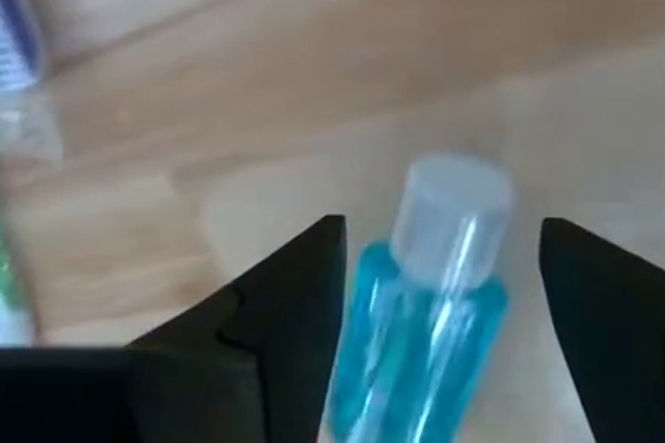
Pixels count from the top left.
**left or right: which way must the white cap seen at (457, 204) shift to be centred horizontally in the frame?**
left

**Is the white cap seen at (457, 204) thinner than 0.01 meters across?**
No

